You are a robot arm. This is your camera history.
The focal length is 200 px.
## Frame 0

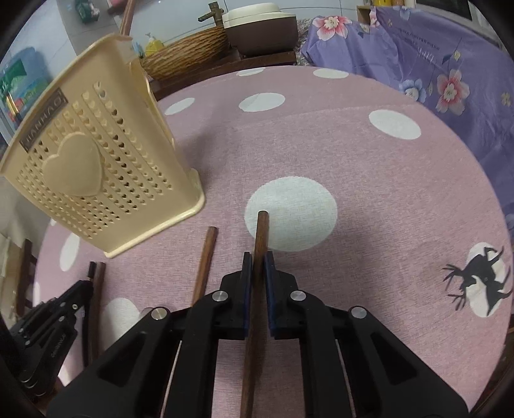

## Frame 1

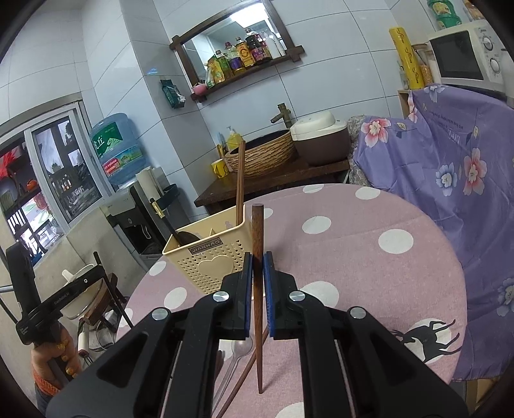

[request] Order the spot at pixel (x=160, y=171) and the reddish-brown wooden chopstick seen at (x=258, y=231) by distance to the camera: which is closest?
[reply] the reddish-brown wooden chopstick seen at (x=258, y=231)
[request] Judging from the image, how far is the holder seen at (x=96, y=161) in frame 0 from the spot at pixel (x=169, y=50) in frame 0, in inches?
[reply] around 25.3 inches
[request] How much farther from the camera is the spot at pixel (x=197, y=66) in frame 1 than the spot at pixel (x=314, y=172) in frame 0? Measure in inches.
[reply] 35.1 inches
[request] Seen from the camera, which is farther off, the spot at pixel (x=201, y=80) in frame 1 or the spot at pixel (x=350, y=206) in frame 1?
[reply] the spot at pixel (x=201, y=80) in frame 1
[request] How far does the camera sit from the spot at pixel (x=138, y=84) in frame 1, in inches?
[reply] around 31.2 inches
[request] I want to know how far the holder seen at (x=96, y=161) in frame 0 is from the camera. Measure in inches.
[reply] around 3.7 inches
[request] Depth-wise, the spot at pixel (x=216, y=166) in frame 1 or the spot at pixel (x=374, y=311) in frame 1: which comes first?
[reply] the spot at pixel (x=374, y=311) in frame 1
